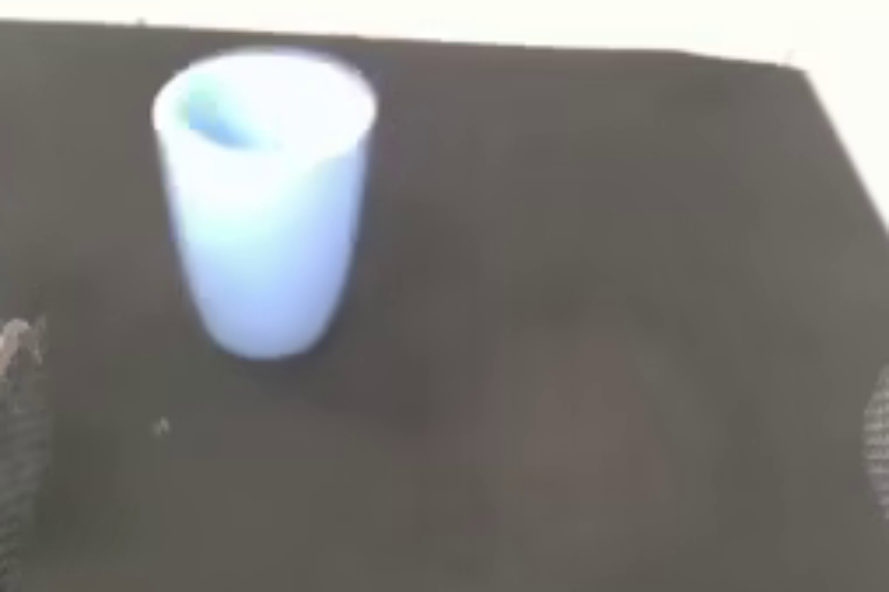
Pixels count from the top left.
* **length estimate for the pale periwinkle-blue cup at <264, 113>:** 122 millimetres
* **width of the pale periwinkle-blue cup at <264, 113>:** 72 millimetres
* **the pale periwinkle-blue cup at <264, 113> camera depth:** 458 millimetres
